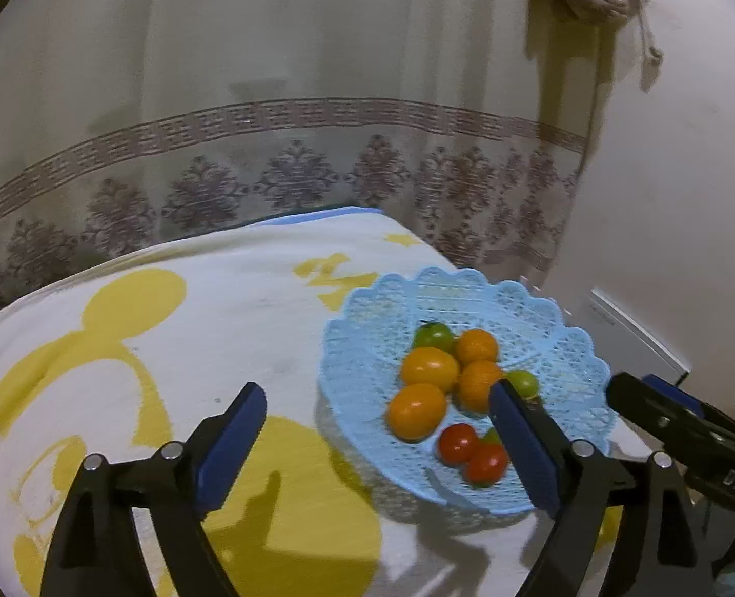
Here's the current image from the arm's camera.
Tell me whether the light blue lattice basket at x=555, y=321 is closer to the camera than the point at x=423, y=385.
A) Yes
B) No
B
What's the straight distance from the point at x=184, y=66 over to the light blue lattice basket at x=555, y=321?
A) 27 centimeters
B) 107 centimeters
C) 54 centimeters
C
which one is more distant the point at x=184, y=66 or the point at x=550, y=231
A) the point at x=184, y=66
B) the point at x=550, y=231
B
